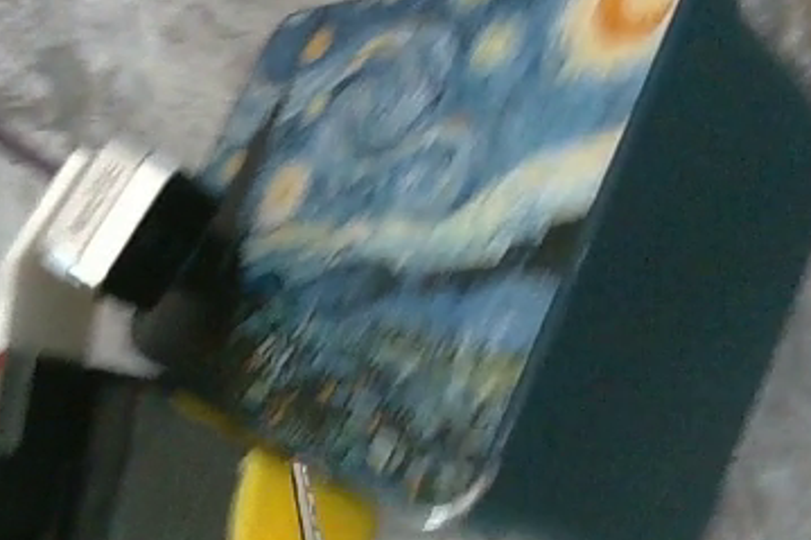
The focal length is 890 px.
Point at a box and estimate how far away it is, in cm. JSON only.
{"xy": [534, 190], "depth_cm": 17.7}
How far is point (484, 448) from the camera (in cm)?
15.8
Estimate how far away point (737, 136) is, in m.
0.184
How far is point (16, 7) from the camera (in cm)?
59.9
